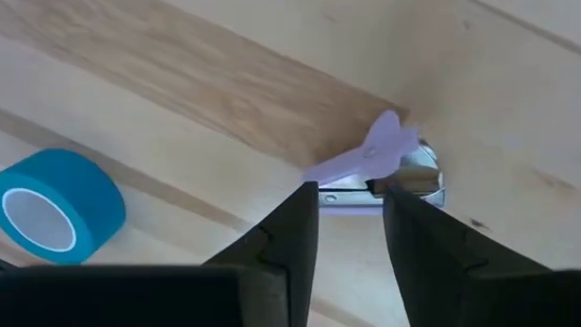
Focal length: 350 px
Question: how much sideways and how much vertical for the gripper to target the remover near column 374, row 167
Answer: right 1.0cm, up 0.1cm

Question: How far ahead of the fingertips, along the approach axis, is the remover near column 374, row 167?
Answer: approximately 1.8cm

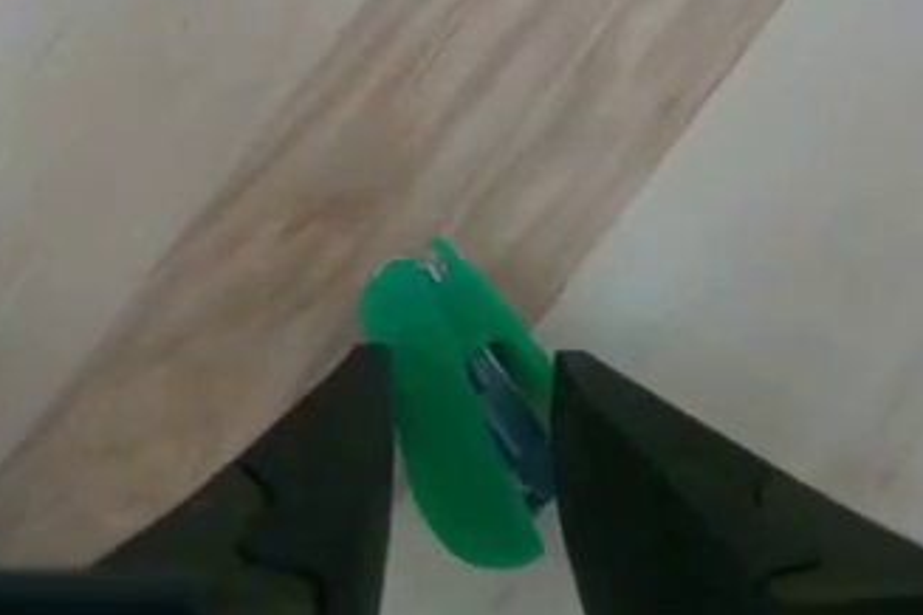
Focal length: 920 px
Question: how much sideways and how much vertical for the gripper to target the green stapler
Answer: left 0.3cm, down 0.4cm

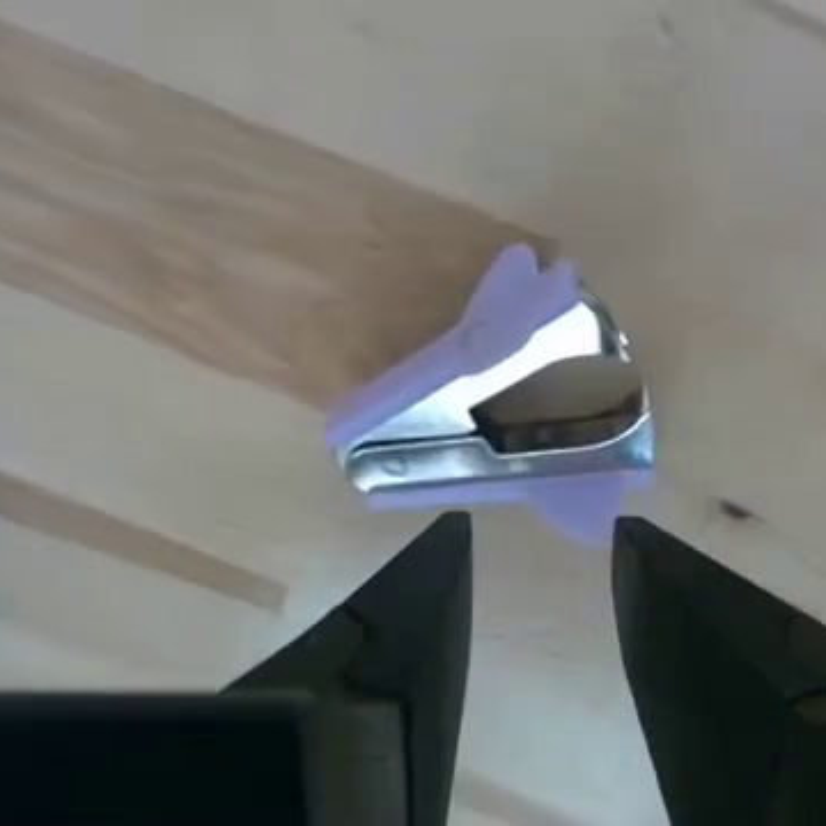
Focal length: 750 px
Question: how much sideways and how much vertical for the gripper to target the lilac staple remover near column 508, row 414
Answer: left 0.4cm, up 0.8cm

